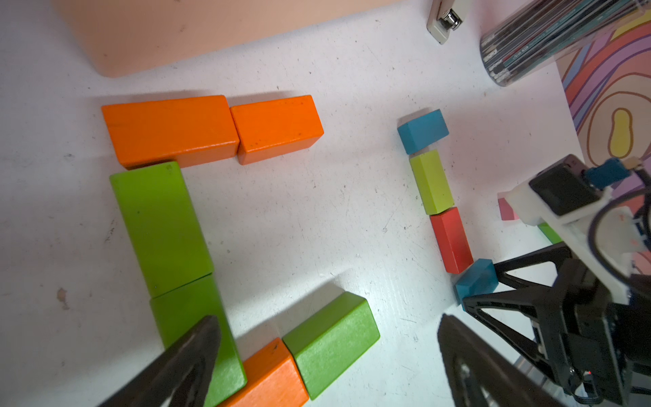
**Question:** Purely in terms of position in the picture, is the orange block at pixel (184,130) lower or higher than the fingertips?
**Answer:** Higher

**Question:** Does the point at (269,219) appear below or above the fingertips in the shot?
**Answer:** Above

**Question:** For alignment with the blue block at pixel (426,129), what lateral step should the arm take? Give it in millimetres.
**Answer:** Right by 103 millimetres

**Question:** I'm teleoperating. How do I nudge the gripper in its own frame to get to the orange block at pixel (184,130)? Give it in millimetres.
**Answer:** Left by 77 millimetres, up by 64 millimetres, forward by 64 millimetres

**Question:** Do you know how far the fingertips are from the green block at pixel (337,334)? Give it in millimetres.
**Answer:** 62 millimetres

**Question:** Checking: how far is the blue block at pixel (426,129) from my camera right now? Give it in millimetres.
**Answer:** 235 millimetres

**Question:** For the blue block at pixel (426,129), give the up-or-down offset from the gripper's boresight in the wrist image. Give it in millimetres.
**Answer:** Up by 43 millimetres

